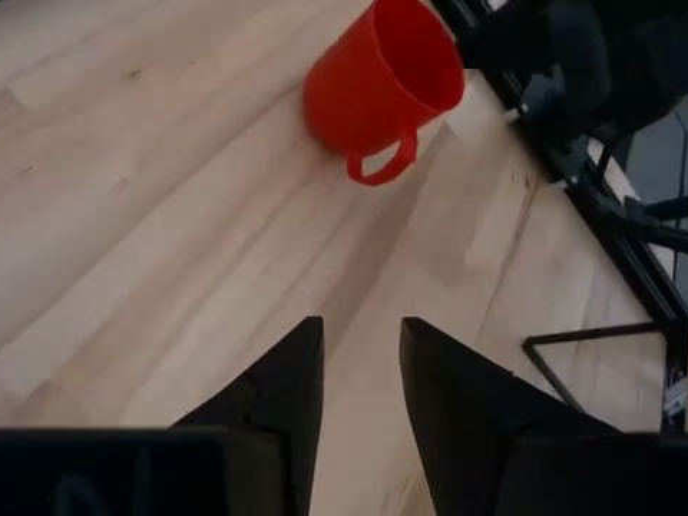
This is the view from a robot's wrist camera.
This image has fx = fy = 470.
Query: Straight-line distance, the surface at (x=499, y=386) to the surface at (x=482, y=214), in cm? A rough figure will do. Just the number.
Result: 42
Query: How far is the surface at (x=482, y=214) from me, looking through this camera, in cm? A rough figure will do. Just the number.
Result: 47
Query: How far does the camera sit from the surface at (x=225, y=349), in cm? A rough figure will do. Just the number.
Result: 27
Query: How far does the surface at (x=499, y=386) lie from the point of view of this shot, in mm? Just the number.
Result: 72
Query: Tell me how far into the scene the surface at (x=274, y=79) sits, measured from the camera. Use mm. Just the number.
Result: 347
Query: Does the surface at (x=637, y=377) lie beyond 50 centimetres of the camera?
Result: yes
